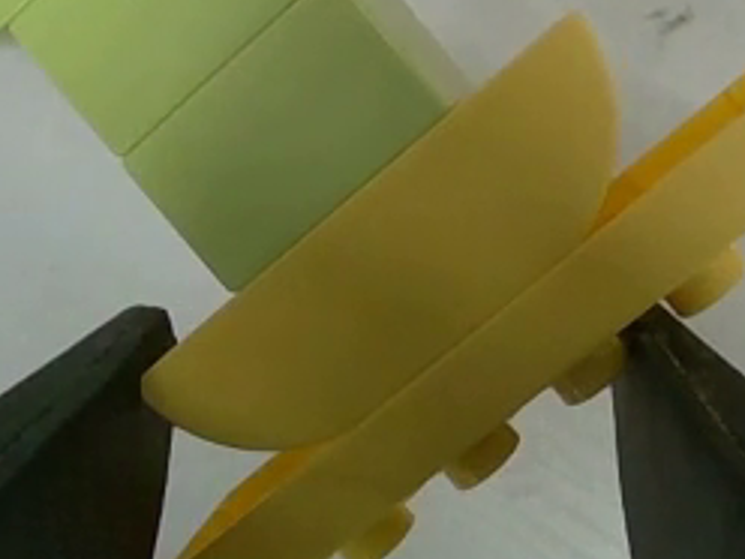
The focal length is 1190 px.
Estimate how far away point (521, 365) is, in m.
0.12
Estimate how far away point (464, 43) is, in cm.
21.6
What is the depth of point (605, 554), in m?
0.21
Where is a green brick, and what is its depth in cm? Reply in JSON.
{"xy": [325, 97], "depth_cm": 12.0}
